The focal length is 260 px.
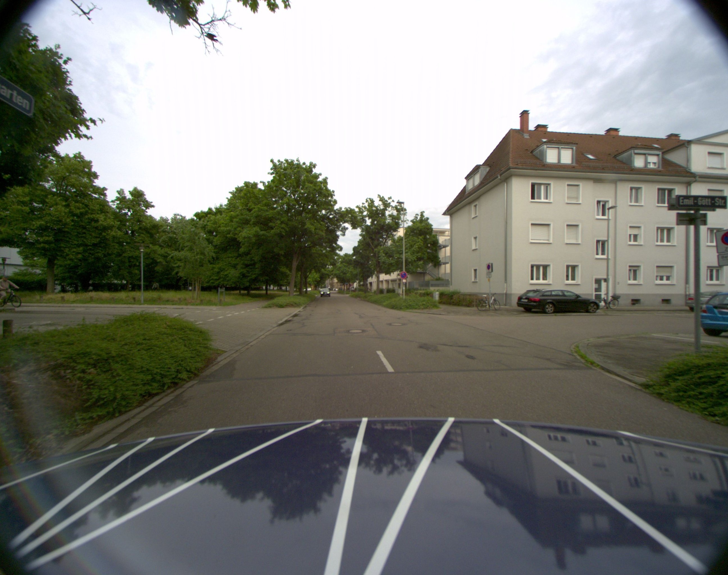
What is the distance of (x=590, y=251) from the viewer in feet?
64.3

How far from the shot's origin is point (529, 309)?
49.5ft

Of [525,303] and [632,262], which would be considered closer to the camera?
[525,303]

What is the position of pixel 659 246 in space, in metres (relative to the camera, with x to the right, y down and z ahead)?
(23.14, -3.48, 20.14)

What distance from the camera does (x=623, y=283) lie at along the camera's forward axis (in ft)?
65.3

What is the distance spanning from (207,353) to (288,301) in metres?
16.2

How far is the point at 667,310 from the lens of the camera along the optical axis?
18337 millimetres

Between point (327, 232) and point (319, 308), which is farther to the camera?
point (327, 232)

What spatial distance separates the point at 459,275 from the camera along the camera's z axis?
27.4 m

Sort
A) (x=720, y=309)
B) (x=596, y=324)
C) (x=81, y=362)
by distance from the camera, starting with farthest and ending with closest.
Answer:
(x=596, y=324) → (x=720, y=309) → (x=81, y=362)

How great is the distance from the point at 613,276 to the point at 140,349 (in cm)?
2802

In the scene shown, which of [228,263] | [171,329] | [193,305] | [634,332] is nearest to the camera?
[171,329]

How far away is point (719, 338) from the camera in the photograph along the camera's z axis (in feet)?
28.0

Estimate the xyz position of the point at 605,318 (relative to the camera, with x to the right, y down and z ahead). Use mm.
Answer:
(13264, 1560, 14150)

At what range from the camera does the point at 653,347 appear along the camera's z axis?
24.4 feet

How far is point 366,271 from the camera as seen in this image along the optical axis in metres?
42.9

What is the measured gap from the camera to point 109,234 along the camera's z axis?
21.6m

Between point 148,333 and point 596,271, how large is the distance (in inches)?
1051

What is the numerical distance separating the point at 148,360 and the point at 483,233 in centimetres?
2428

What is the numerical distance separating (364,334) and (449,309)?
38.5 feet

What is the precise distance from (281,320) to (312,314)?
11.6ft

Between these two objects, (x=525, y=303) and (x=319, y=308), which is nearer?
(x=525, y=303)

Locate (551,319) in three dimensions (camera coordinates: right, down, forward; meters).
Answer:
(9.89, 1.57, 13.62)
